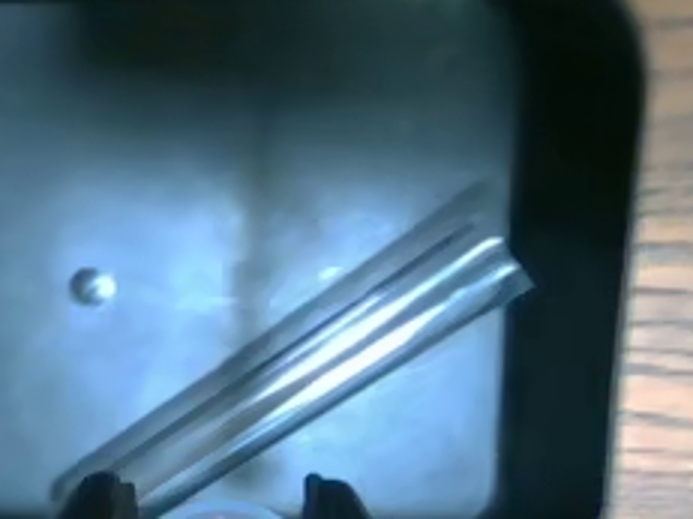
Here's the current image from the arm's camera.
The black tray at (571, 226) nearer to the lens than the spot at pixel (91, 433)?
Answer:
Yep
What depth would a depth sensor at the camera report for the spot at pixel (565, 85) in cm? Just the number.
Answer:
17.1
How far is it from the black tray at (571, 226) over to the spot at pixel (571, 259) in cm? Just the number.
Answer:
0.6
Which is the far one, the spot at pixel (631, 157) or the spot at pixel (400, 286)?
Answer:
spot at pixel (400, 286)
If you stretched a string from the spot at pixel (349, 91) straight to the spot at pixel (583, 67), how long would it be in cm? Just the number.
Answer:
4.2
